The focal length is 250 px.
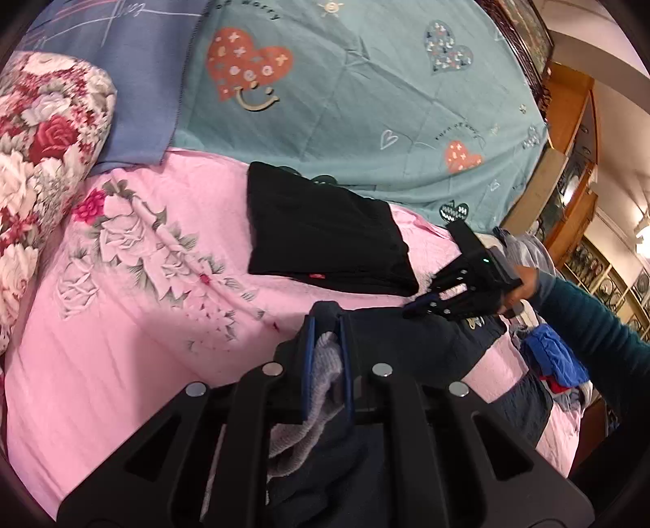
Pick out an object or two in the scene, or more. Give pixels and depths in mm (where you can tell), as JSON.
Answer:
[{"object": "teal heart-print cover", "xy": [365, 102], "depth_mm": 416}, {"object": "floral pillow", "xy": [44, 143]}, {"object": "folded black garment", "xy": [325, 231], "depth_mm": 356}, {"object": "navy pants", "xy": [406, 337], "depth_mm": 318}]

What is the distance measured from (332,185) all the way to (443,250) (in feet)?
1.286

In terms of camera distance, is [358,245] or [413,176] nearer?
[358,245]

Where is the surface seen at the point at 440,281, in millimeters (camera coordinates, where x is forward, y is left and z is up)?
(351, -175, -35)

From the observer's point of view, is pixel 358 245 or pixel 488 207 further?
pixel 488 207

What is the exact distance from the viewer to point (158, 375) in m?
0.155

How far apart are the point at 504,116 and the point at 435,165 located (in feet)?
1.156

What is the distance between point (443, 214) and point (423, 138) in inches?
12.74

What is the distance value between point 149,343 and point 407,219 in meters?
0.577

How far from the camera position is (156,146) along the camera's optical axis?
0.933 ft

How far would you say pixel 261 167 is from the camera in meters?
0.389

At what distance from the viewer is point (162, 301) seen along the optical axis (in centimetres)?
20.4

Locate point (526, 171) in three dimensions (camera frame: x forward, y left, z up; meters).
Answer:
(0.737, -0.837, 0.361)

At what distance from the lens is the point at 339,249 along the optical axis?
345 millimetres

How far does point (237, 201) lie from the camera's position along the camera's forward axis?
363mm

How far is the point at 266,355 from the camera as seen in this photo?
22.3 cm

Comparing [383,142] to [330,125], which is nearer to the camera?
[330,125]

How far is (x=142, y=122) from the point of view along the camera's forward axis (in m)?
0.266
